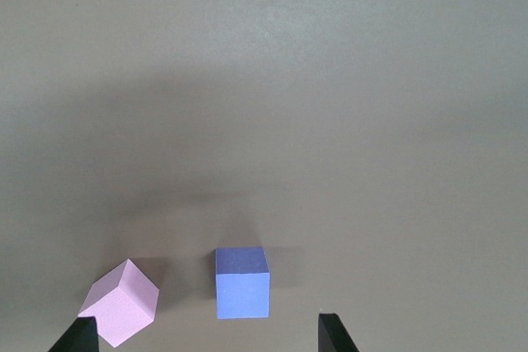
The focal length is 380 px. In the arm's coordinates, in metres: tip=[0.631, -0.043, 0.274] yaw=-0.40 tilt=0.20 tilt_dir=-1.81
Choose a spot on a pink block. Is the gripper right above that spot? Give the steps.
Pink block: at (122, 300)
Where the gripper would land: (213, 163)
Gap right in the image ≈ -0.104 m
Gap up in the image ≈ -0.137 m
Image right, in the arm's axes = (cos(yaw), sin(yaw)) = (cos(-0.40), sin(-0.40)) = (0.921, -0.389)
Image up, in the arm's axes = (-sin(yaw), cos(yaw)) = (0.389, 0.921)
Move = gap right × image right + gap up × image up = -0.104 × (0.921, -0.389) + (-0.137) × (0.389, 0.921) = (-0.149, -0.086) m
Target = tip + move = (0.631, -0.043) + (-0.149, -0.086) = (0.482, -0.129) m
Length of the move = √((-0.149)² + (-0.086)²) = 0.172 m
Lined up (within 0.02 m)? 0.172 ≥ 0.02, so no
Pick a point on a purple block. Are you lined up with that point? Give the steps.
Purple block: at (243, 273)
Where the gripper would land: (213, 163)
Gap right in the image ≈ 0.030 m
Gap up in the image ≈ -0.111 m
Image right, in the arm's axes = (cos(yaw), sin(yaw)) = (cos(-0.40), sin(-0.40)) = (0.921, -0.389)
Image up, in the arm's axes = (-sin(yaw), cos(yaw)) = (0.389, 0.921)
Move = gap right × image right + gap up × image up = 0.030 × (0.921, -0.389) + (-0.111) × (0.389, 0.921) = (-0.016, -0.114) m
Target = tip + move = (0.631, -0.043) + (-0.016, -0.114) = (0.615, -0.157) m
Length of the move = √((-0.016)² + (-0.114)²) = 0.115 m
Lined up (within 0.02 m)? 0.115 ≥ 0.02, so no
